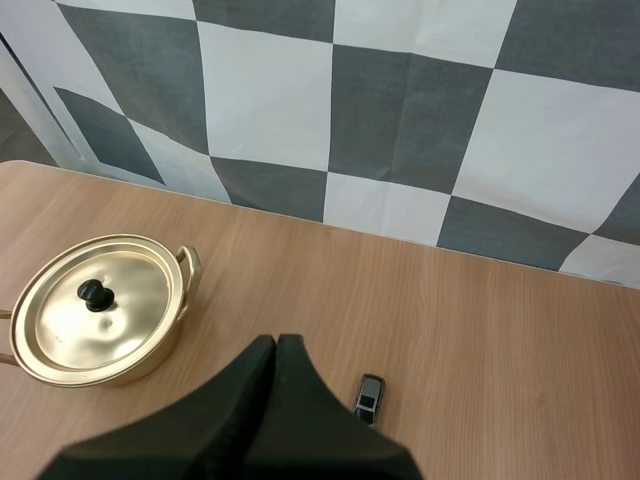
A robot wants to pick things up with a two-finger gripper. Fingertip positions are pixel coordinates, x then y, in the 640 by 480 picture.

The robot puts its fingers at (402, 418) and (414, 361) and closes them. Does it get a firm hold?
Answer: No

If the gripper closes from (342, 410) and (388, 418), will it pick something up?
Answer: Yes

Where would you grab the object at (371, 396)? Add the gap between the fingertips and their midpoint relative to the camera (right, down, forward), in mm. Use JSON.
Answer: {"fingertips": [[346, 391], [391, 406]], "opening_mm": 48, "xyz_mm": [48, 161, 403]}

